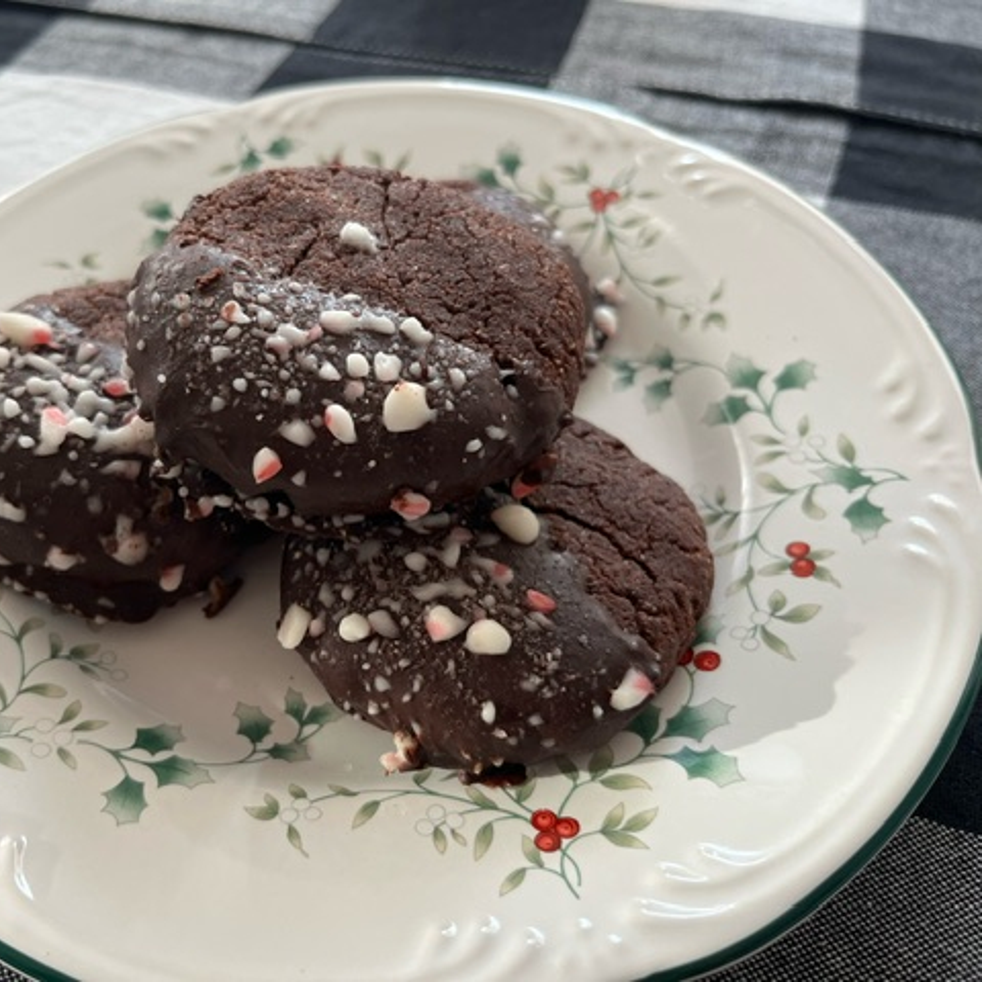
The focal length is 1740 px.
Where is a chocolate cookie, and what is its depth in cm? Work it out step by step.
Location: (356, 342)
Edge pixels: (127, 330), (582, 350)
Size in pixels = √((582 - 127)² + (350 - 330)²) = 455 px
Real size ≈ 6.4 cm
Depth = focal length · real size / size in pixels = 1740 · 6.4 / 455 = 24.5 cm
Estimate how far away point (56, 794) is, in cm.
24.9
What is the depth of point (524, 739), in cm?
24.4
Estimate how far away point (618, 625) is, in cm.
25.1
